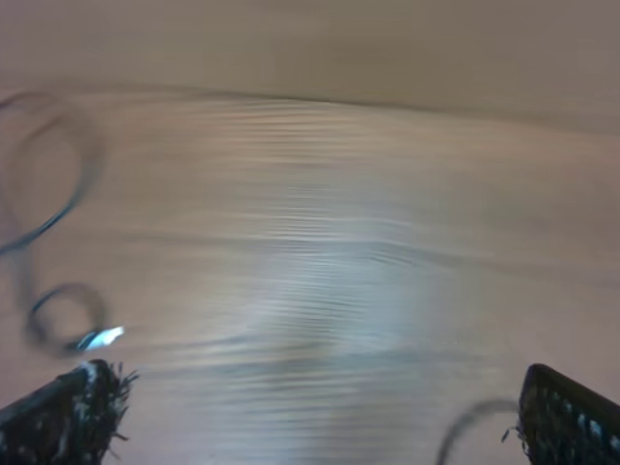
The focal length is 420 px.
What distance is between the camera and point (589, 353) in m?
0.39

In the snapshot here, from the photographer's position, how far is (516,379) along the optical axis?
1.258 ft

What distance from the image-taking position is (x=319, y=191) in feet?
1.42

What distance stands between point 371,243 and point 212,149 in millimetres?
194

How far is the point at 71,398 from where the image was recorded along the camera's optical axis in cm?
7.7

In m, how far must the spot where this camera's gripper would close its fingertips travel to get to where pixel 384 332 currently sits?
0.31

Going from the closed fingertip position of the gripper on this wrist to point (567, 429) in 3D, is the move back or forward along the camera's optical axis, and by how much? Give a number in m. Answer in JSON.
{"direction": "back", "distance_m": 0.019}

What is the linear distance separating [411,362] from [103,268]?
309mm

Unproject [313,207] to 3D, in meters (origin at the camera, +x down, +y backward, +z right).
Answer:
(-0.026, -0.429, 0.004)

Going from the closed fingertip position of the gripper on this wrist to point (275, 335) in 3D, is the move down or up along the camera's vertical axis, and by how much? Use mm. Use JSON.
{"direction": "down", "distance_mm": 62}

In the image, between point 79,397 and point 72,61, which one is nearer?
point 79,397

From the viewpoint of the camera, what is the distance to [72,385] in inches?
3.20

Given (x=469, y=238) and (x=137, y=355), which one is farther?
(x=469, y=238)

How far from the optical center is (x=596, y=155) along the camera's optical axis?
0.44 meters

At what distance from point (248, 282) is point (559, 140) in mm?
367

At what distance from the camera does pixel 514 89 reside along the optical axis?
41.3cm

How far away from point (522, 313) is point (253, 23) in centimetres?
36.7

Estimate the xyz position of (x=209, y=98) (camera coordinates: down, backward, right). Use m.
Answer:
(-0.146, -0.461, -0.109)

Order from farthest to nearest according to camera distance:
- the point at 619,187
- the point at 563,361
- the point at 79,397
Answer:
the point at 619,187, the point at 563,361, the point at 79,397

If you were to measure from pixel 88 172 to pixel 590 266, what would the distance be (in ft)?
1.72

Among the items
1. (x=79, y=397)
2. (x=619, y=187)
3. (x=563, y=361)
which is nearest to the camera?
(x=79, y=397)

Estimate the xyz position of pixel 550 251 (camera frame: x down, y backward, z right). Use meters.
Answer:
(0.019, -0.415, 0.245)

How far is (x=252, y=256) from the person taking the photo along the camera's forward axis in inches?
16.38

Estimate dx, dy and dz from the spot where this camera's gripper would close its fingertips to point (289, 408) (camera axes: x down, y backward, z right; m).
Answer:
(0.125, -0.284, -0.021)

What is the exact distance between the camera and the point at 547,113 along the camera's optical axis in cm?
44.6

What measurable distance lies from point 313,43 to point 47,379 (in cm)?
39.0
